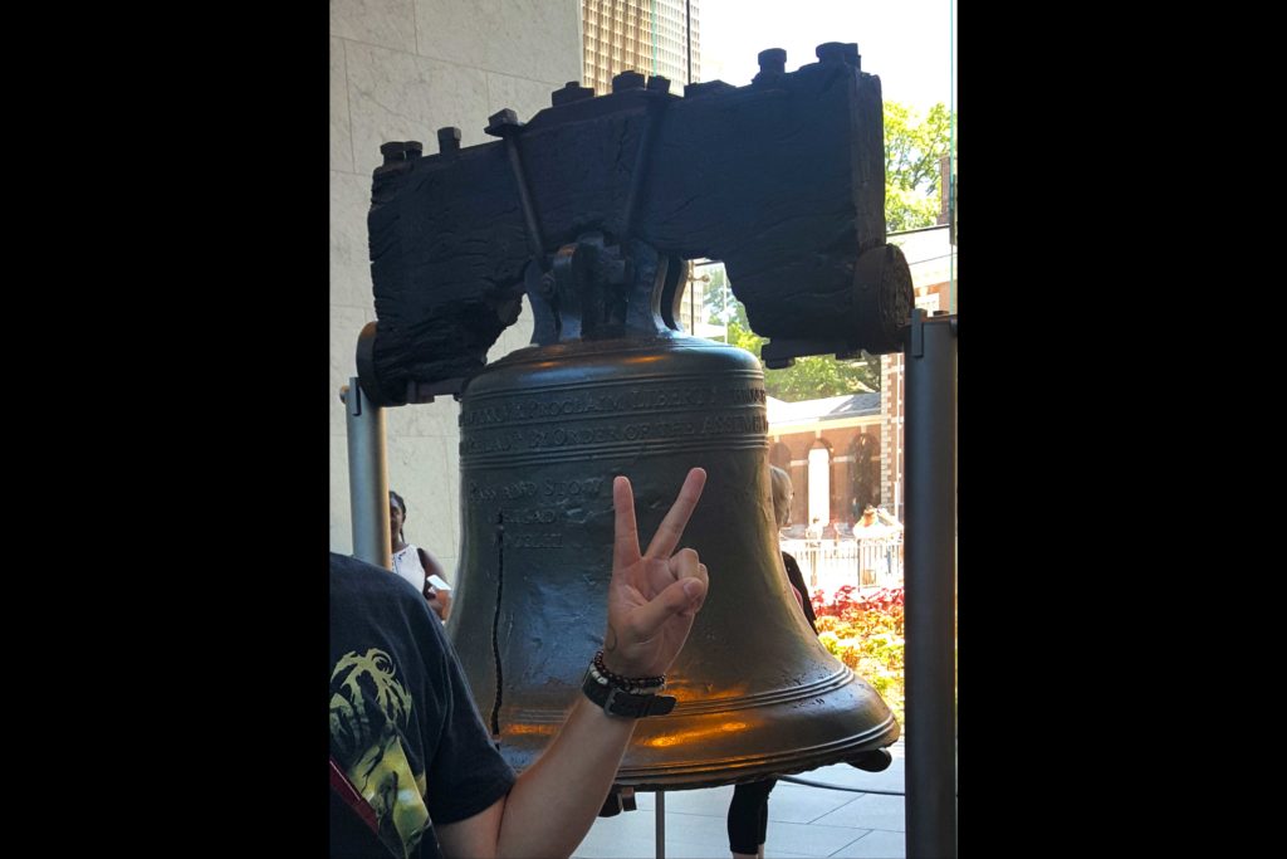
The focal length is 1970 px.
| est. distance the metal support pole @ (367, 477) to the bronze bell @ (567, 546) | 2.2 feet |
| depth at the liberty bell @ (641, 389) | 14.5 feet |
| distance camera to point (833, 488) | 13.2 feet |
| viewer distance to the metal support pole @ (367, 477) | 16.2 feet |
